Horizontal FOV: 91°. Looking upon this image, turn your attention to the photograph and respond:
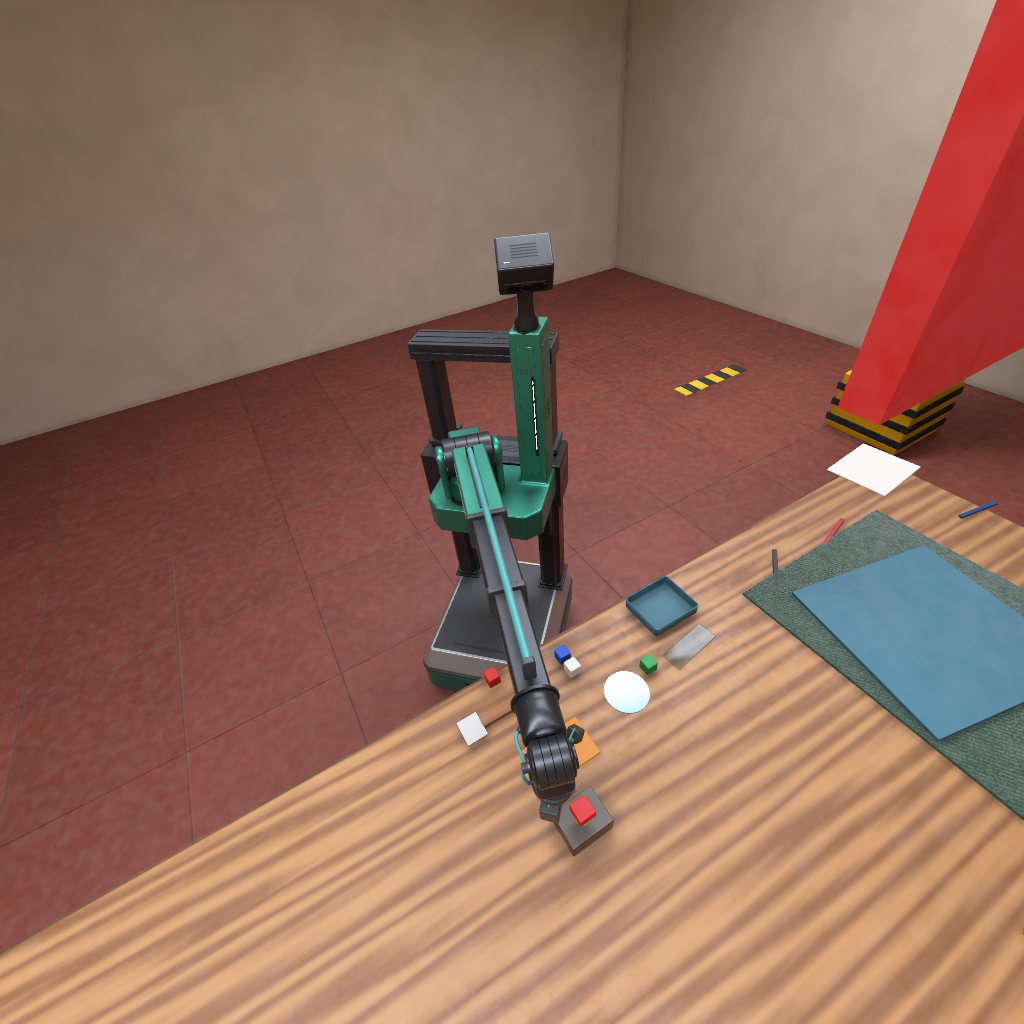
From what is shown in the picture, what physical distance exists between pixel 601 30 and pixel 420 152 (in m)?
1.95

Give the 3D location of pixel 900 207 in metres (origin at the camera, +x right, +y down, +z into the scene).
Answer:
(2.523, -1.977, 3.260)

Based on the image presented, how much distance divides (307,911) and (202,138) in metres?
4.54

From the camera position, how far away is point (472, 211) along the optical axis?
463.0cm

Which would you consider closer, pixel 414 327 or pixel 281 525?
pixel 281 525

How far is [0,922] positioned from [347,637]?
1288mm

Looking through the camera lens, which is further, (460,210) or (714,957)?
(460,210)

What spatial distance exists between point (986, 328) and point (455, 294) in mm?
5037

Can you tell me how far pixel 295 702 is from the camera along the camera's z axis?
6.575 feet

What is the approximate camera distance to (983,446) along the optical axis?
2828mm

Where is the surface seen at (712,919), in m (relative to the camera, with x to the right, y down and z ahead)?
(0.329, 0.668, 0.823)

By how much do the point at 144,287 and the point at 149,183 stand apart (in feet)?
2.29

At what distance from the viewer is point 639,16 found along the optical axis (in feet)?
14.12

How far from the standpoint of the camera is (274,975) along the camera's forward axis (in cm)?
81.7

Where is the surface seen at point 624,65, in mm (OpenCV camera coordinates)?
(1033, -4099, 4609)

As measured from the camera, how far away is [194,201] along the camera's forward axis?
3.62 m

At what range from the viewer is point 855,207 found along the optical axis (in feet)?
11.41

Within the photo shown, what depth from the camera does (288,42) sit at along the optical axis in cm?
342.0

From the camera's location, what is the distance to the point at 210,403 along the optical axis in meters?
4.04

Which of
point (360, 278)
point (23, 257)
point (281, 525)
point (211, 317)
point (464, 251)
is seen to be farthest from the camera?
point (464, 251)

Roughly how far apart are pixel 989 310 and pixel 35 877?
2655 mm

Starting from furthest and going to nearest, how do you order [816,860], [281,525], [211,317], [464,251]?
[464,251]
[211,317]
[281,525]
[816,860]

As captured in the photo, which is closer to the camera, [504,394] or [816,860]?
[816,860]
